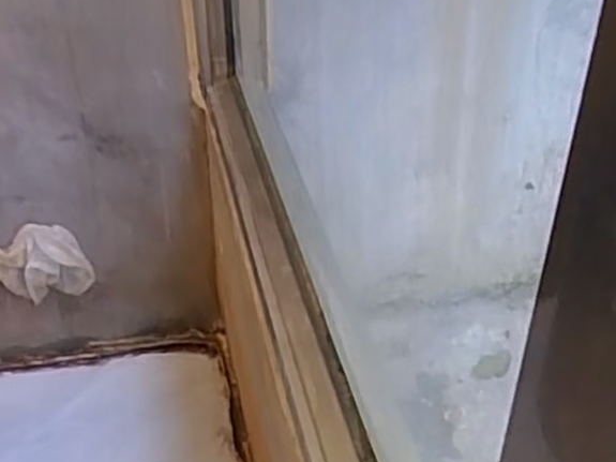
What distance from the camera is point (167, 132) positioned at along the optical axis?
911 millimetres

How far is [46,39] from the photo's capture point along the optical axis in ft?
2.72

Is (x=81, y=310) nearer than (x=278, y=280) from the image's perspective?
No

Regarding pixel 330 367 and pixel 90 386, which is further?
pixel 90 386

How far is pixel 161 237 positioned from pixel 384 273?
32.4 centimetres

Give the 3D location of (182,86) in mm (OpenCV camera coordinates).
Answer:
(-142, -163, 886)

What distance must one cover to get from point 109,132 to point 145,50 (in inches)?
4.21

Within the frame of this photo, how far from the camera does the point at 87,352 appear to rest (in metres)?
1.04

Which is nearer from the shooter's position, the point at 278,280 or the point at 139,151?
the point at 278,280

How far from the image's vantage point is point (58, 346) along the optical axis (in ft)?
3.37

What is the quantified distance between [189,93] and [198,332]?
33.7 centimetres

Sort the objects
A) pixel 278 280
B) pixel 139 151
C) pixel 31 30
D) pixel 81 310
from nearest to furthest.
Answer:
pixel 278 280 < pixel 31 30 < pixel 139 151 < pixel 81 310

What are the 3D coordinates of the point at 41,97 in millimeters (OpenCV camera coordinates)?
(-296, -148, 859)

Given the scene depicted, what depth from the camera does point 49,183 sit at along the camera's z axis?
2.988 ft

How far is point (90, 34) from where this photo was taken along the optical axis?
2.733 ft

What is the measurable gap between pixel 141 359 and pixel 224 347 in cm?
11.1

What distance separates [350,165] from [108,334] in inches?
15.47

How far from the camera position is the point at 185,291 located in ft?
3.36

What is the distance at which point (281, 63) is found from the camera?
90.6 cm

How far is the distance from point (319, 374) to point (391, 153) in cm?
57.6

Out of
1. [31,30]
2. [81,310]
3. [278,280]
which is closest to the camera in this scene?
[278,280]

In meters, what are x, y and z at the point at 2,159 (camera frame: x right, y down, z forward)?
(-0.351, -0.082, 0.888)

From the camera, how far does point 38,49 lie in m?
0.83
